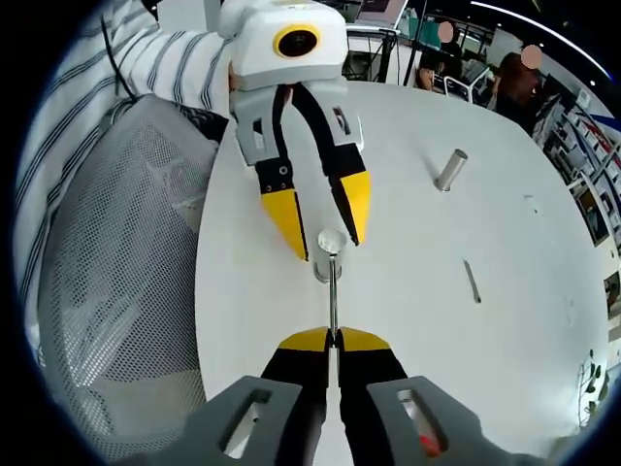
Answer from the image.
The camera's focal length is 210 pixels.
Guess how far point (x=267, y=182) is from the lens.
Answer:
4.7 inches, roughly.
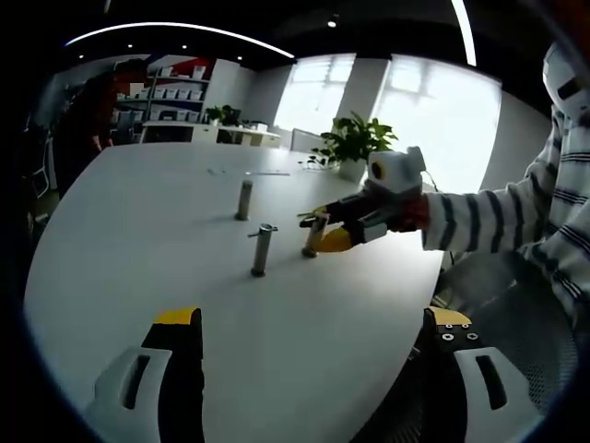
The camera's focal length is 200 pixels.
Guess how far point (x=383, y=318) is from the lens.
Answer:
8.4 inches, roughly.
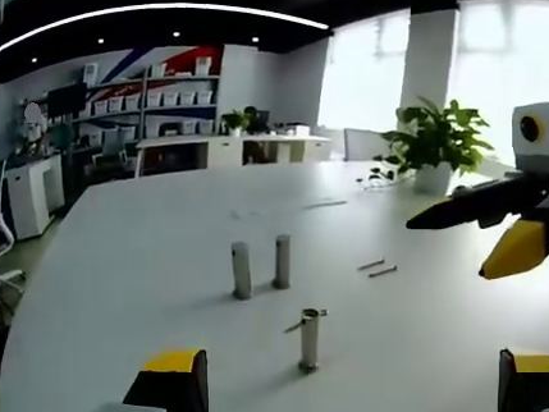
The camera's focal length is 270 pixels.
Guess how far the potted plant at (x=438, y=146) is from the lens.
Answer:
31.1 inches, roughly.
